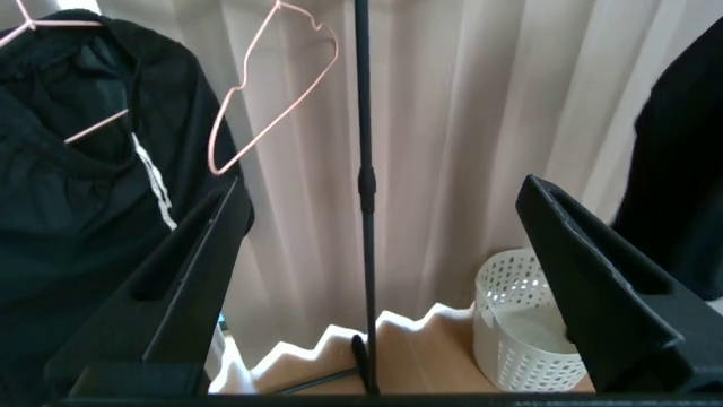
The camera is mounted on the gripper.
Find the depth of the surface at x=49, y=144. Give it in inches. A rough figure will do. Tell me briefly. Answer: Measured from the camera, the surface at x=49, y=144 is 16 in away.
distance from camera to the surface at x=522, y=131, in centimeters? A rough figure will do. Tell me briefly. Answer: The camera is separated from the surface at x=522, y=131 by 96 cm.
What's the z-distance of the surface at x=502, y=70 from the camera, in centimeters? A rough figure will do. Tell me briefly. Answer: The z-distance from the camera to the surface at x=502, y=70 is 83 cm.
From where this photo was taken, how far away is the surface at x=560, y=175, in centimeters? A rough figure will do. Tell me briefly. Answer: The surface at x=560, y=175 appears at a camera distance of 111 cm.
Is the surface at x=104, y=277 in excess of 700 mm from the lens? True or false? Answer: false
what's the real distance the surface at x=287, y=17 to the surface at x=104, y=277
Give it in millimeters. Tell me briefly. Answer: Taking depth into account, the surface at x=287, y=17 and the surface at x=104, y=277 are 530 mm apart.
